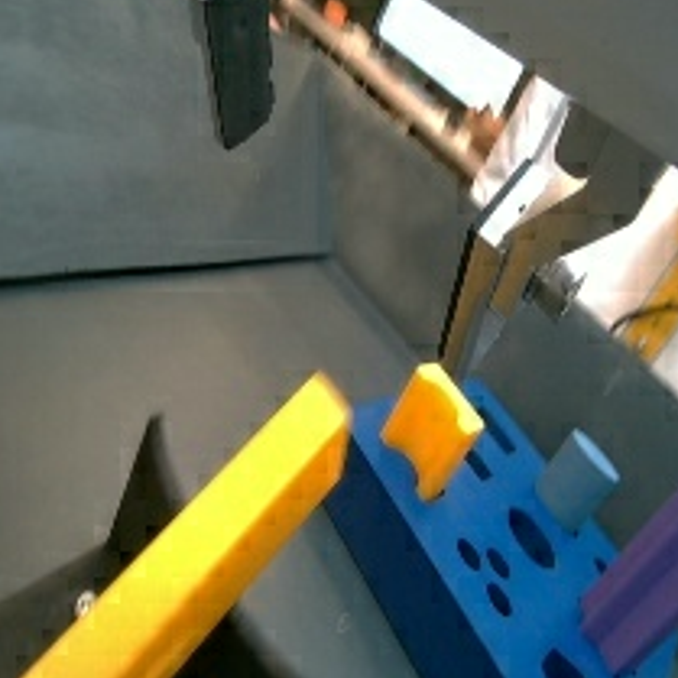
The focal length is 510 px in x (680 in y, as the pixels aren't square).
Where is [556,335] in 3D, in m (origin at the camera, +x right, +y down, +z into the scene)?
(0.234, -0.003, 0.553)

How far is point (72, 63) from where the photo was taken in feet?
1.231

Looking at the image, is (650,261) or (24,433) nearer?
(24,433)

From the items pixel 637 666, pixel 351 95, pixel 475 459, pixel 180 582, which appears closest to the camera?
pixel 180 582

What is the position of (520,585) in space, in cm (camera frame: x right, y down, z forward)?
(12.2, 12.5, 34.8)

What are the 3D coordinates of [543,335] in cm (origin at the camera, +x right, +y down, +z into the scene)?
(22.1, -0.3, 55.7)

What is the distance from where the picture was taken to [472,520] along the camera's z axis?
0.365 metres

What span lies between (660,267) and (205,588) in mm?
596

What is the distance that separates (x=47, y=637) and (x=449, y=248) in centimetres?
49.5

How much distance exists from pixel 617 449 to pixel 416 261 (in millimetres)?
260

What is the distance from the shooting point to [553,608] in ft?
1.156

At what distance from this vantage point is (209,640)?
219 millimetres

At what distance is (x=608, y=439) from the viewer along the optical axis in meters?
0.529

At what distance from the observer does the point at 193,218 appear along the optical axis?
1.522ft

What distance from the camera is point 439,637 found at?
1.024 ft

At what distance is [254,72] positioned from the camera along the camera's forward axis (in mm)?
155

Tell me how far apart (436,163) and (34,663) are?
1.771 feet

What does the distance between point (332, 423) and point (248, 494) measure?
37mm

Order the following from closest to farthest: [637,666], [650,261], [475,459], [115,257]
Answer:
[637,666], [115,257], [475,459], [650,261]

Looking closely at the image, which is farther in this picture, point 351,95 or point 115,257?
point 351,95

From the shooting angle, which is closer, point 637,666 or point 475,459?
point 637,666

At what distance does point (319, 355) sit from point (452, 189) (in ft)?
0.775

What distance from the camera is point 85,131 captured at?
14.95 inches
